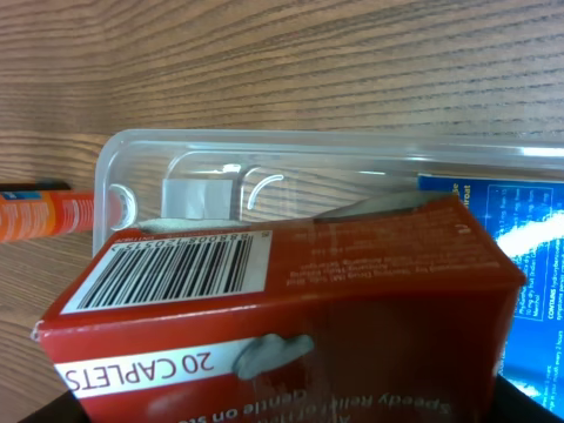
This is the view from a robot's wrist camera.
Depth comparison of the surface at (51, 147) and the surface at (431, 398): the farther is the surface at (51, 147).
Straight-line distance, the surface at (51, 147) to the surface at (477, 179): 13 inches.
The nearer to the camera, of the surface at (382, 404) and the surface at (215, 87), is the surface at (382, 404).
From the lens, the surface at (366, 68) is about 8 inches away.
